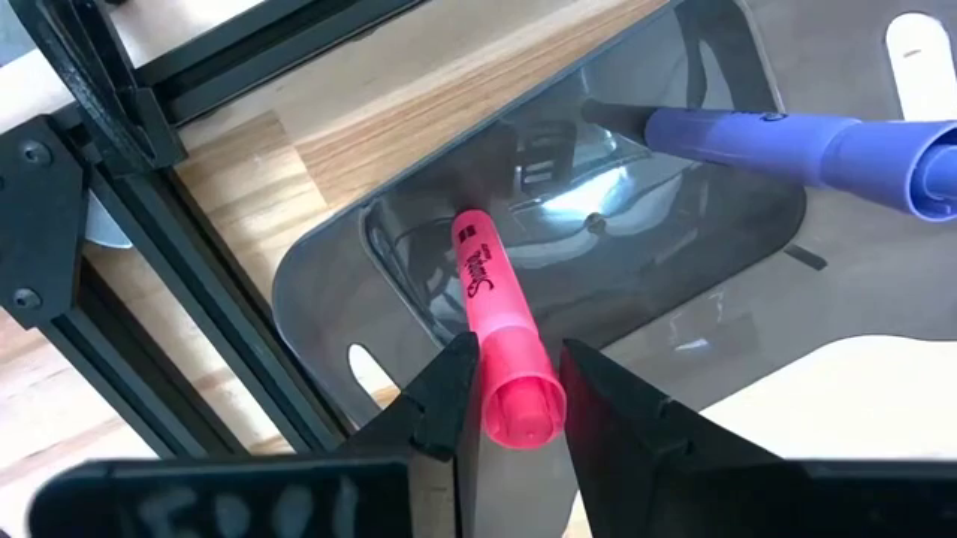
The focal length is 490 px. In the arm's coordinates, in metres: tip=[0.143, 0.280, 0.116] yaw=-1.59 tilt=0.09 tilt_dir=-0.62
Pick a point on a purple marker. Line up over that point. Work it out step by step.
Purple marker: pixel (808, 144)
Spot straight below the gripper: (527, 357)
Offset right in the image ≈ 0.067 m
Offset up in the image ≈ 0.046 m
Image right, in the arm's axes = (cos(yaw), sin(yaw)) = (cos(-1.59), sin(-1.59)) = (-0.019, -1.000)
Image up, in the arm's axes = (-sin(yaw), cos(yaw)) = (1.000, -0.019)
Move = offset right × image right + offset up × image up = 0.067 × (-0.019, -1.000) + 0.046 × (1.000, -0.019) = (0.045, -0.068) m
New position = tip + move = (0.143, 0.280) + (0.045, -0.068) = (0.188, 0.212) m
Length of the move = √(0.045² + (-0.068)²) = 0.082 m
Lined up already (within 0.02 m)? 0.082 ≥ 0.02, so no
